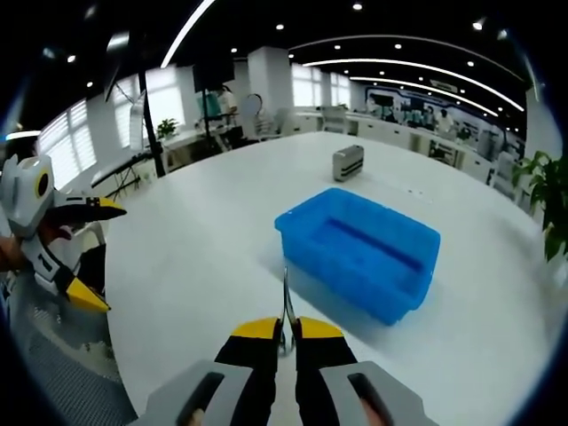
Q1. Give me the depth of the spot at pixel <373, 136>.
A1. roughly 2182 millimetres

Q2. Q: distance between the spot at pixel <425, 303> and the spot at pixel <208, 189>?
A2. roughly 461 millimetres

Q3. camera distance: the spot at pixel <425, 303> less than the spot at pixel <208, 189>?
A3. yep

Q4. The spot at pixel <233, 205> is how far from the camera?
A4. roughly 340 millimetres

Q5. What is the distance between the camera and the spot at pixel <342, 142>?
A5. roughly 770 millimetres

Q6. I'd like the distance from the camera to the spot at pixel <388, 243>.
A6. roughly 225 millimetres

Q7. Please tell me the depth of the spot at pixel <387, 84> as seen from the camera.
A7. roughly 3994 millimetres

